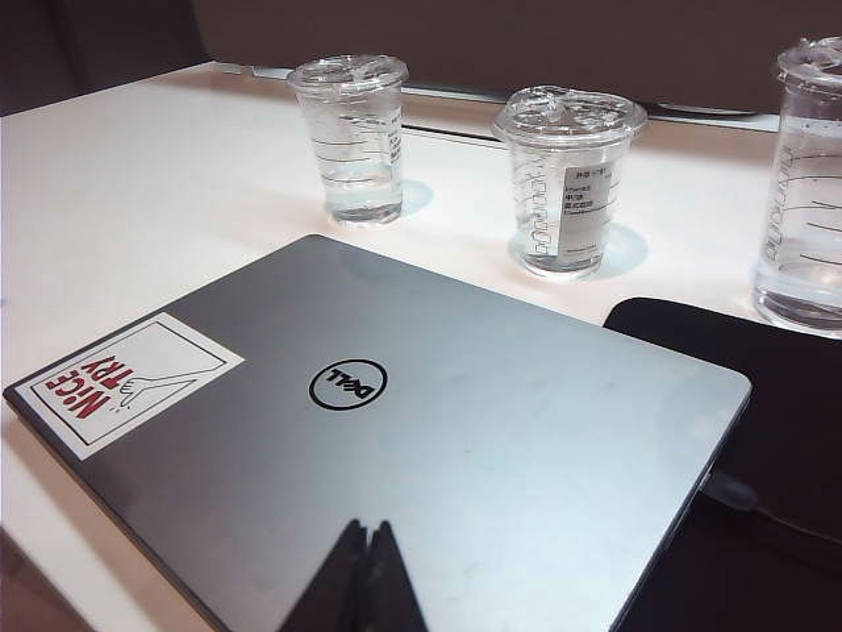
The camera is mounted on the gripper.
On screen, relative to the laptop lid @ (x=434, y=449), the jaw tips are lower.
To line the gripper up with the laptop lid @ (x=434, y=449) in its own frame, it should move 0.9 cm right and 10.6 cm down.
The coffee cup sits 40.9 cm from the gripper's fingertips.
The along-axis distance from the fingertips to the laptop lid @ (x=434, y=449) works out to 13.0 cm.
